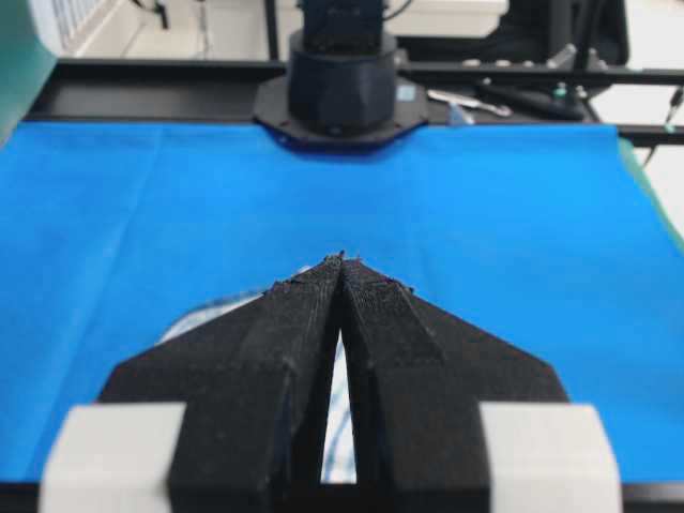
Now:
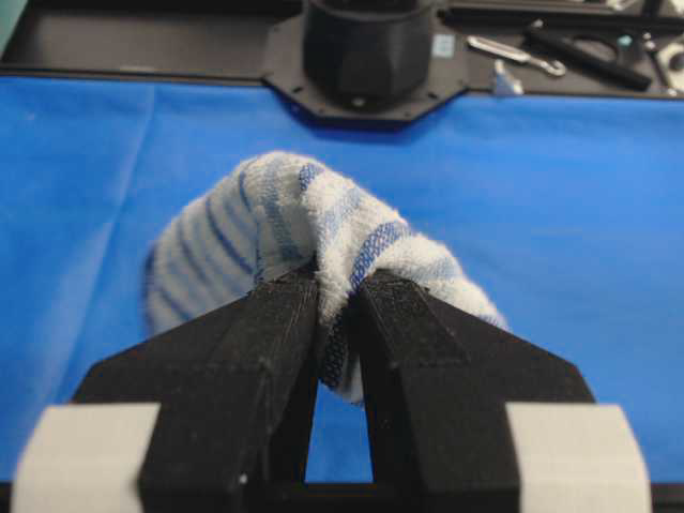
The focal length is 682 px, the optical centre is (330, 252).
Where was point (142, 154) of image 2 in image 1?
[152, 174]
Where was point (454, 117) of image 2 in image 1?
[417, 143]
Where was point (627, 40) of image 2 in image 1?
[562, 91]
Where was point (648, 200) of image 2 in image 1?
[583, 196]
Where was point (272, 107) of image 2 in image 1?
[263, 139]
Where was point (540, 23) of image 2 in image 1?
[488, 80]
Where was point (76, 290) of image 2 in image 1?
[97, 267]
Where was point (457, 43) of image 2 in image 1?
[418, 91]
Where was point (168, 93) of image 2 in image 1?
[173, 131]
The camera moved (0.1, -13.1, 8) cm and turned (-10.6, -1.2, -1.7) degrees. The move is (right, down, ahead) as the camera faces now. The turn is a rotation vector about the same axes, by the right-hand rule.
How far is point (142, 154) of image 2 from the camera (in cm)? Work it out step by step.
In image 1: (152, 174)
Lens distortion: small
With the camera's turn undone = (152, 174) rotated by (10.6, 1.2, 1.7) degrees = (165, 37)
Parallax in y = 37 - 154 = -117 px
Pixels from centre = 37 - 252 = -215 px
Depth = (focal length × move down - pixels from centre × move ahead) / parallax = (682 × (-13.1) - (-215) × 8) / (-117) = (-8934.2 - (-1720)) / (-117) = -7214.2 / (-117) = 61.7 cm
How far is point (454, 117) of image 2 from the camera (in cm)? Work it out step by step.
In image 1: (417, 143)
Lens distortion: small
With the camera's turn undone = (417, 143) rotated by (10.6, 1.2, 1.7) degrees = (441, 11)
Parallax in y = 11 - 117 = -106 px
Pixels from centre = 11 - 252 = -241 px
Depth = (focal length × move down - pixels from centre × move ahead) / parallax = (682 × (-13.1) - (-241) × 8) / (-106) = (-8934.2 - (-1928)) / (-106) = -7006.2 / (-106) = 66.1 cm
